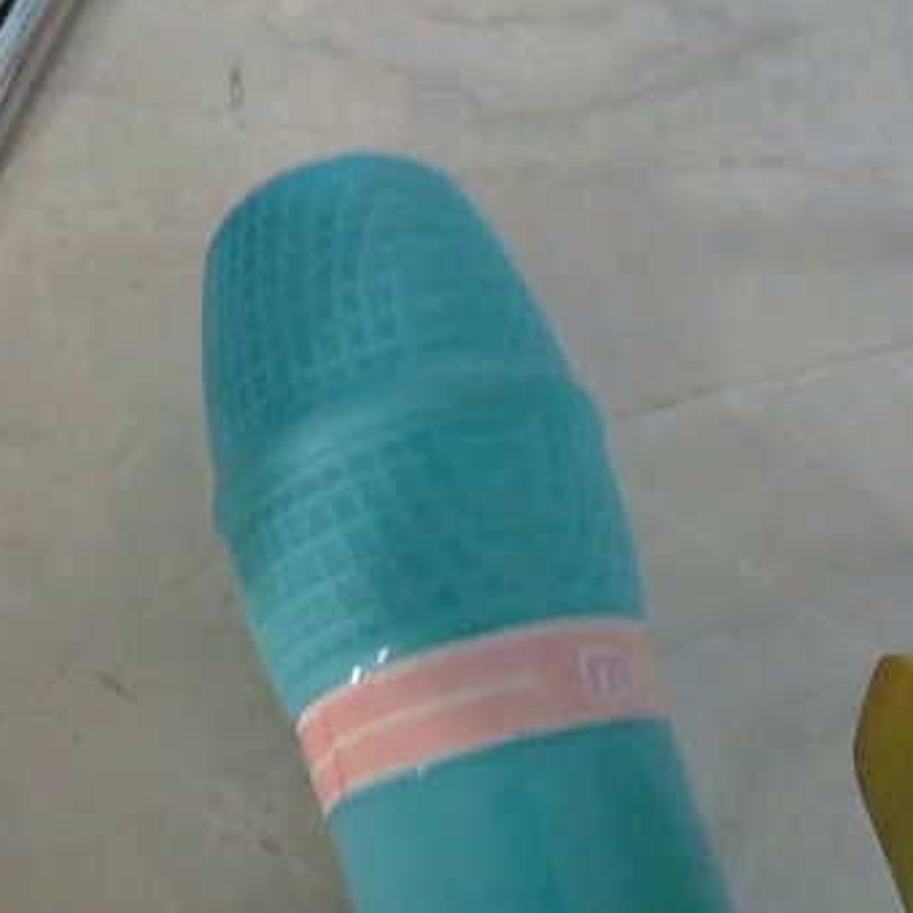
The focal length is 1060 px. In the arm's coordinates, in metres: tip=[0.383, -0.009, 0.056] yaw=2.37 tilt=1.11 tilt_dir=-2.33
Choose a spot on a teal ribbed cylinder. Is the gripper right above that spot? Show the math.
Teal ribbed cylinder: pixel (413, 561)
Going straight down, the gripper lands at: (325, 736)
Gap right in the picture ≈ 0.009 m
Gap up in the picture ≈ 0.013 m
Picture right, in the arm's axes = (cos(yaw), sin(yaw)) = (cos(2.37), sin(2.37)) = (-0.717, 0.697)
Picture up, in the arm's axes = (-sin(yaw), cos(yaw)) = (-0.697, -0.717)
Move = gap right × picture right + gap up × picture up = 0.009 × (-0.717, 0.697) + 0.013 × (-0.697, -0.717) = (-0.016, -0.003) m
Goal = tip + move = (0.383, -0.009) + (-0.016, -0.003) = (0.367, -0.012) m
Distance to move = √((-0.016)² + (-0.003)²) = 0.016 m
Lined up (within 0.02 m)? 0.016 < 0.02, so yes
